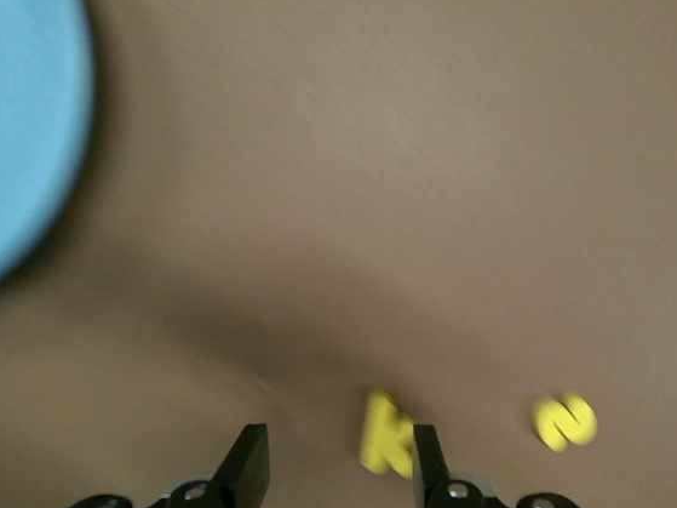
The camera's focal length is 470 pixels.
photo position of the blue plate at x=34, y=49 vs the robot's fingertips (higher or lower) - higher
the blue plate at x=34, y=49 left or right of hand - left
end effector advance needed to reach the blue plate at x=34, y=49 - 2.3 cm
